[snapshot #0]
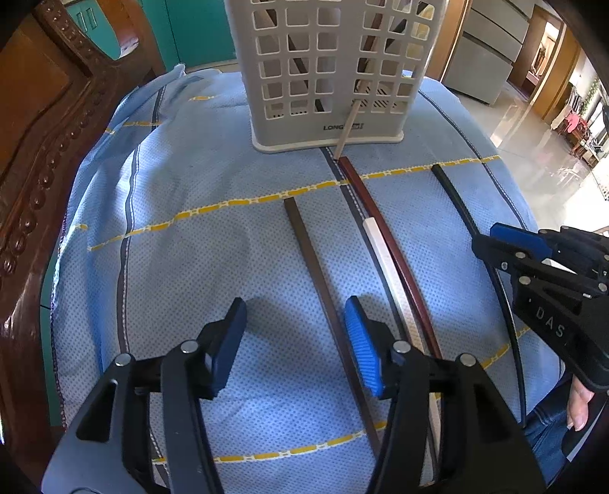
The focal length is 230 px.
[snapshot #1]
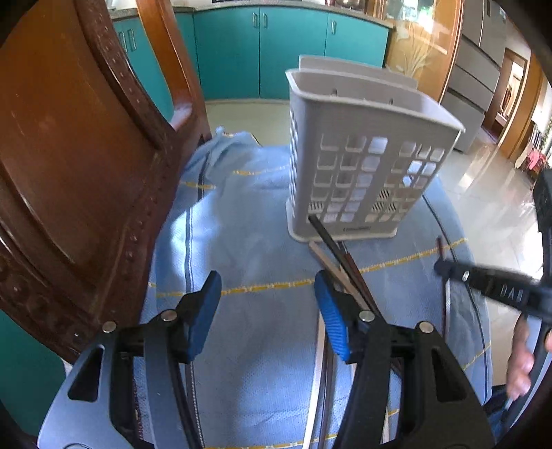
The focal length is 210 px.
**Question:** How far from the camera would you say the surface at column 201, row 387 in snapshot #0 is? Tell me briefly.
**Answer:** 6.0 cm from the camera.

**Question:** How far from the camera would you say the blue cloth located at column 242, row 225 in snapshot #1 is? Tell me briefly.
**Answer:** 23.3 cm or so.

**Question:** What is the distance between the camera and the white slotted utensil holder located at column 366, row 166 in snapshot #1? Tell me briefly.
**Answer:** 14.5 cm, roughly.

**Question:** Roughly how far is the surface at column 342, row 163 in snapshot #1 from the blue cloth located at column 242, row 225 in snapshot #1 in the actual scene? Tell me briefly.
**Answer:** Approximately 13.0 cm.

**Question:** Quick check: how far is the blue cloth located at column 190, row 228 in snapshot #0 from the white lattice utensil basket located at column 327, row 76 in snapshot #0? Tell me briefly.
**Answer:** That's roughly 13.6 cm.

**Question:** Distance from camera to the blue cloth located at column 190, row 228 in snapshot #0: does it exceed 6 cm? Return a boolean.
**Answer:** True

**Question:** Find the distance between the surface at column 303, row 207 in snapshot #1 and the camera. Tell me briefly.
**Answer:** It's 18.6 cm away.

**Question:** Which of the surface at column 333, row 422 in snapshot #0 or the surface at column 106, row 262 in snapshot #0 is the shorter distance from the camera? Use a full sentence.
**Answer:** The surface at column 333, row 422 in snapshot #0 is in front.

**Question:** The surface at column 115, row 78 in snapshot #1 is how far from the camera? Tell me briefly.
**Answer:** Looks like 9.5 cm.

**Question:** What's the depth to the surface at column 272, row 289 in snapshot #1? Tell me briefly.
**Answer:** Its depth is about 19.3 cm.

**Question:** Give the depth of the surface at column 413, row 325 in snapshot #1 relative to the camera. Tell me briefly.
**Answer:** 16.2 cm from the camera.

